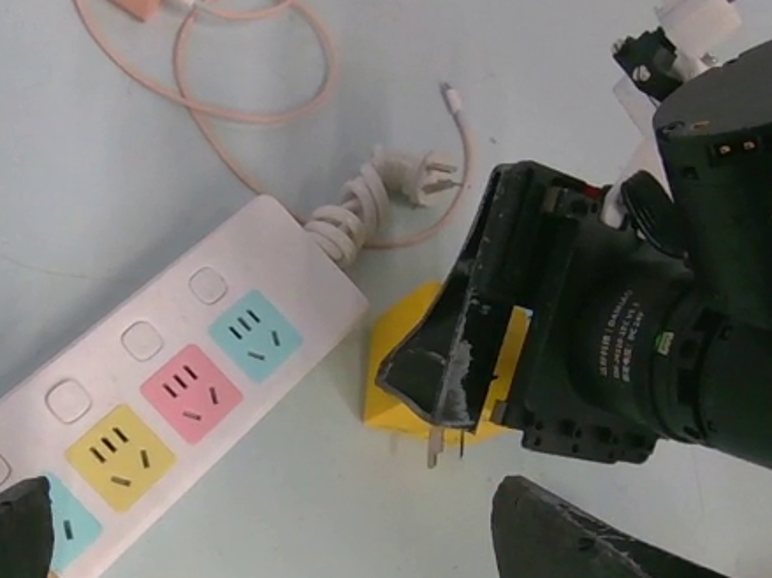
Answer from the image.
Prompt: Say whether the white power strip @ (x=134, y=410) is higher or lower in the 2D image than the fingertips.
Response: higher

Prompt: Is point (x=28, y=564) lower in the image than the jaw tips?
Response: yes

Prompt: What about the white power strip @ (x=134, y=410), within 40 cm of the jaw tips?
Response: yes

